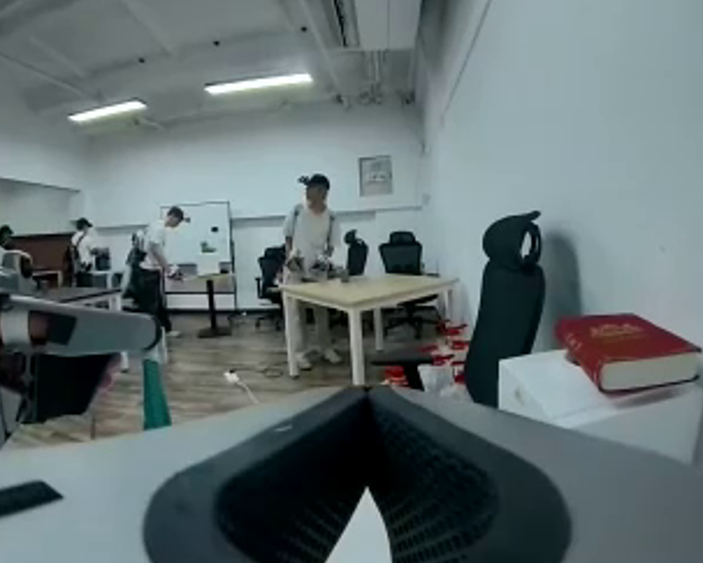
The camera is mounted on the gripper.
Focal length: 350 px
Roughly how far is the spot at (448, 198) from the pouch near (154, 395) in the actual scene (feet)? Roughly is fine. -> 10
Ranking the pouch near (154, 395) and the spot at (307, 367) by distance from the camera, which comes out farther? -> spot at (307, 367)
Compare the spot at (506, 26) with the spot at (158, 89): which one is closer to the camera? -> spot at (506, 26)
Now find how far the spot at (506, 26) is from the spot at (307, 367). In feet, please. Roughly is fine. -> 10
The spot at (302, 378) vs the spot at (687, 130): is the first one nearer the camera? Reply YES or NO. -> NO
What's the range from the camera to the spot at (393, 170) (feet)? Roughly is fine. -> 16
